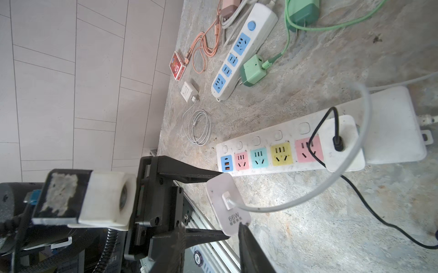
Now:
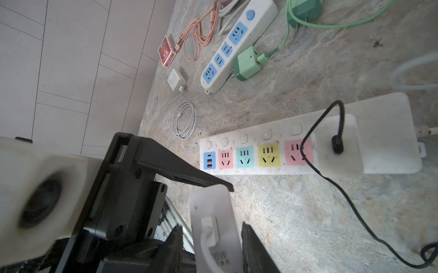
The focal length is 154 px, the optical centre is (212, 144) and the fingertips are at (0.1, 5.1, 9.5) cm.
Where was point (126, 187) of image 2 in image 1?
[156, 191]
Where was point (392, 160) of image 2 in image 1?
[396, 150]
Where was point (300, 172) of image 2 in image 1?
[311, 168]
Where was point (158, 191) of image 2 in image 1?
[177, 193]
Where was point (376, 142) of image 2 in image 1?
[381, 135]
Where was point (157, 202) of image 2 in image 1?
[178, 201]
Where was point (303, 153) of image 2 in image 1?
[311, 151]
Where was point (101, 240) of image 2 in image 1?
[147, 229]
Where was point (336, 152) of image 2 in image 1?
[338, 150]
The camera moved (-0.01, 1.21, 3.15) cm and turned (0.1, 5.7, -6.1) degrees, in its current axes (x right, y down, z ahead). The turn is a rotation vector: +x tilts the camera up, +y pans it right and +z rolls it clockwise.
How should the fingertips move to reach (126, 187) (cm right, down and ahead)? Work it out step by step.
In image 1: (156, 191)
Lens distortion: small
With the camera's turn undone = (156, 191) rotated by (-0.1, -5.7, 6.1) degrees = (133, 186)
Parallax in x = 133 - 126 = 7 px, too small to triangulate
Depth: about 12.5 cm
Right of the camera: about -6.9 cm
Down from the camera: about 3.2 cm
Offset = (right, down, depth) - fingertips = (-6.9, 3.2, 12.5) - (0.1, 5.1, 9.5) = (-7.0, -1.9, 3.0) cm
Between the fingers? no
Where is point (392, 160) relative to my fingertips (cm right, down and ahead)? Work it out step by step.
In image 1: (396, 150)
Lens distortion: small
With the camera's turn undone = (396, 150) rotated by (-0.1, -5.7, 6.1) degrees = (361, 166)
Parallax in x = 361 - 392 = -31 px
Pixels from centre = 361 - 212 = 149 px
Depth = (focal length * move right - pixels from centre * move ahead) / parallax = (154 * (-0.01) - 149 * 3.15) / (-31) = (-1.54 - 469.35) / (-31) = -470.89 / (-31) = 15.2 cm
Right of the camera = (x - centre x) * depth / focal length = (392 - 212) * 15.2 / 154 = 17.8 cm
Down from the camera = (y - centre y) * depth / focal length = (160 - 144) * 15.2 / 154 = 1.6 cm
Offset = (right, down, depth) - fingertips = (17.8, 1.6, 15.2) - (0.1, 5.1, 9.5) = (17.7, -3.5, 5.7) cm
Between the fingers? no
